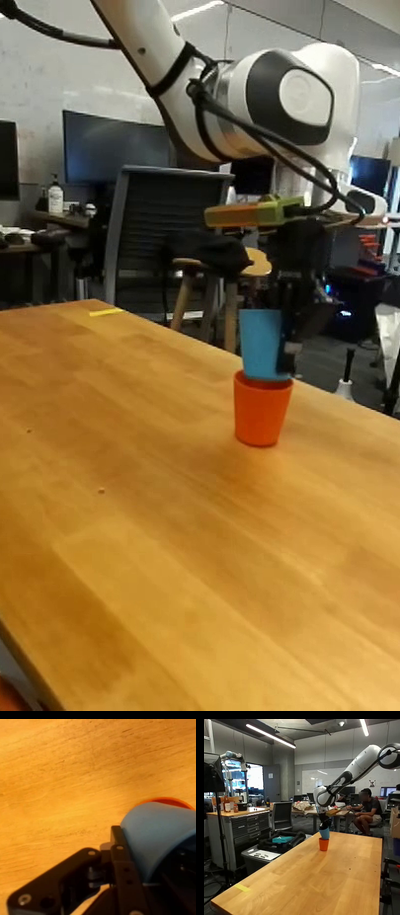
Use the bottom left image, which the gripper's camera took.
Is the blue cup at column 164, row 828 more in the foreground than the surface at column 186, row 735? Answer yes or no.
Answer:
Yes
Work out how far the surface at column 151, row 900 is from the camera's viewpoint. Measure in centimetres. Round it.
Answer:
Roughly 9 centimetres
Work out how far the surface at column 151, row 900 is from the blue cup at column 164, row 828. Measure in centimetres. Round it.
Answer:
Roughly 5 centimetres
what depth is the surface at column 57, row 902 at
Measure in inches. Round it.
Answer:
Roughly 3 inches
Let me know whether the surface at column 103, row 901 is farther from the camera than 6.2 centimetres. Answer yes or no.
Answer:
Yes
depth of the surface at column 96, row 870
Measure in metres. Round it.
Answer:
Roughly 0.12 metres
